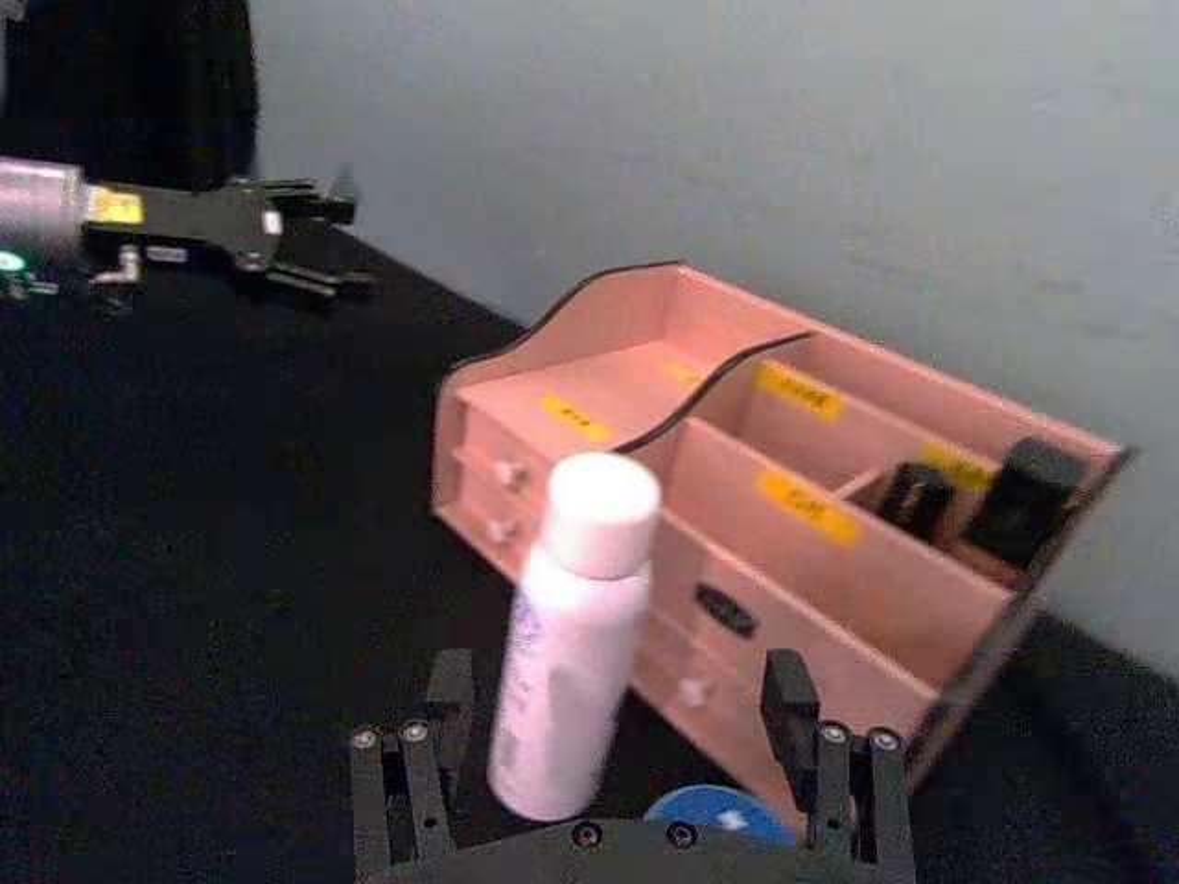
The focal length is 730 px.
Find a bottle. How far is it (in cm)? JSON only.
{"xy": [562, 645], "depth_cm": 23.0}
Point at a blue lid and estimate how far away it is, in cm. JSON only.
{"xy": [713, 811], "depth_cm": 23.1}
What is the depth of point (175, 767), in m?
0.274
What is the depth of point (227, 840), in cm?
25.4
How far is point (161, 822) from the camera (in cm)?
25.6
